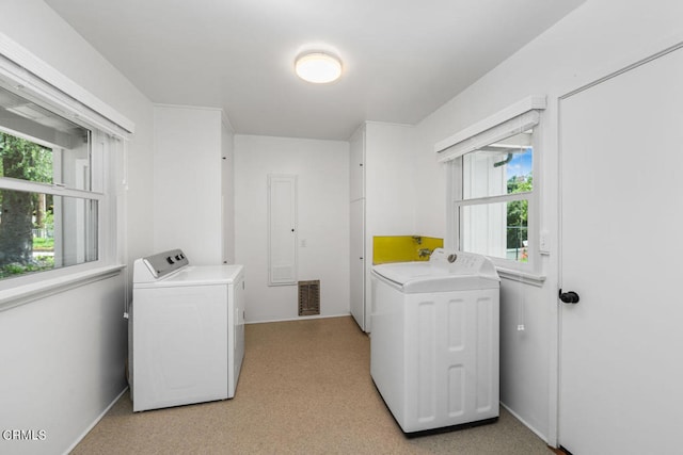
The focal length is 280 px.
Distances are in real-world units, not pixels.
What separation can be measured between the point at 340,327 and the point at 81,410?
93.6 inches

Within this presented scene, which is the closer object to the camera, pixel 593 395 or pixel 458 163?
pixel 593 395

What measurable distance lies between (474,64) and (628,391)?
2101mm

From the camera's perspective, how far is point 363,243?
3.23m

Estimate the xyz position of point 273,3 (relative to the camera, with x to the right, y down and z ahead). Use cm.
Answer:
(-35, -117, 145)

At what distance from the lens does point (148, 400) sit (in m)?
1.91

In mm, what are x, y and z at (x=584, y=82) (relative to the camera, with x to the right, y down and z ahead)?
(1243, -743, 1419)

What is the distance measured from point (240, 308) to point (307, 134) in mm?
2301

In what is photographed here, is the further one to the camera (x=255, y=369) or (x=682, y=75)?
(x=255, y=369)

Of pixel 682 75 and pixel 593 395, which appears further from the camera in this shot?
pixel 593 395

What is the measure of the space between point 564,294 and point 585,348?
0.92 feet

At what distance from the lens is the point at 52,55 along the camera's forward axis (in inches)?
59.2

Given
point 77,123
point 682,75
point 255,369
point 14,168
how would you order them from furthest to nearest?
point 255,369 → point 77,123 → point 14,168 → point 682,75

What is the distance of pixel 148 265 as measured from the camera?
1910mm

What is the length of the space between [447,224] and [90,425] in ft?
9.92

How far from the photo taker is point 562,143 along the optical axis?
156 centimetres

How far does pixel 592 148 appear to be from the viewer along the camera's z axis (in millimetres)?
1409

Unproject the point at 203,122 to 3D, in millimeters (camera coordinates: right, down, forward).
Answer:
(-1374, -1050, 2754)

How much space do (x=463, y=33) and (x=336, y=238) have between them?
2698 mm

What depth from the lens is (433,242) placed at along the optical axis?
2863mm

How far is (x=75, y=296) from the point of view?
166cm

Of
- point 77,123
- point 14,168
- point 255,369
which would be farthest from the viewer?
point 255,369

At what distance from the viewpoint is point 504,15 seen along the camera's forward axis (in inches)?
60.0
